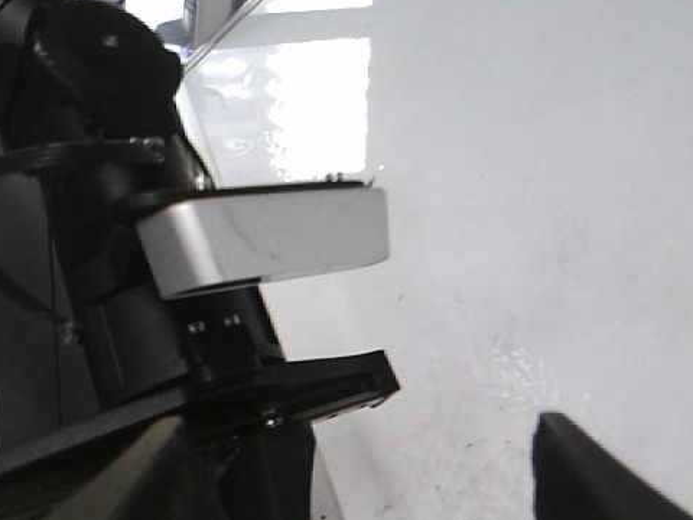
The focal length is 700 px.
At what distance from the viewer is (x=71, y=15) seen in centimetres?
26.4

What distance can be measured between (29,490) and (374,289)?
0.284 metres

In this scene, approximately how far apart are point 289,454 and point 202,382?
39 millimetres

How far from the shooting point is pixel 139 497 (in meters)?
0.088

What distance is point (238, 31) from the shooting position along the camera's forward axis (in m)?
0.779

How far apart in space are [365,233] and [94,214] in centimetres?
9.7

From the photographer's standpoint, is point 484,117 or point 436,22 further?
point 436,22

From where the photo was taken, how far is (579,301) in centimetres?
36.5

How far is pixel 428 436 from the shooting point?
382 millimetres

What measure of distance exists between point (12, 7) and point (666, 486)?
320mm

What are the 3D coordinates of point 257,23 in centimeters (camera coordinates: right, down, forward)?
(-9.4, -25.0, 75.9)

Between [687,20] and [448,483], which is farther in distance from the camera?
[687,20]

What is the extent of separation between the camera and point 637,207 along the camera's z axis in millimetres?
369

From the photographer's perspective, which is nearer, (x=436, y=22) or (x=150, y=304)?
(x=150, y=304)

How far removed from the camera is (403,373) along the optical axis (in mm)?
412

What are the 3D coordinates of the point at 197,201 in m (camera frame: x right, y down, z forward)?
(-0.037, -0.014, 0.176)

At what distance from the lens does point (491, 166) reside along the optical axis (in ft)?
1.472

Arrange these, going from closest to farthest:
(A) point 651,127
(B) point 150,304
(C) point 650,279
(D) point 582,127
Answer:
(B) point 150,304 < (C) point 650,279 < (A) point 651,127 < (D) point 582,127

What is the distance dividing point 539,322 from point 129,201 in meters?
0.242

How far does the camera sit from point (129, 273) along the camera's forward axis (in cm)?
22.5

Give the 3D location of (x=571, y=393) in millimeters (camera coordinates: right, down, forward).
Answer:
(110, 66, 344)

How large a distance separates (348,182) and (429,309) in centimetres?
23.6

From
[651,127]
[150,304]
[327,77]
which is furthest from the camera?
[327,77]
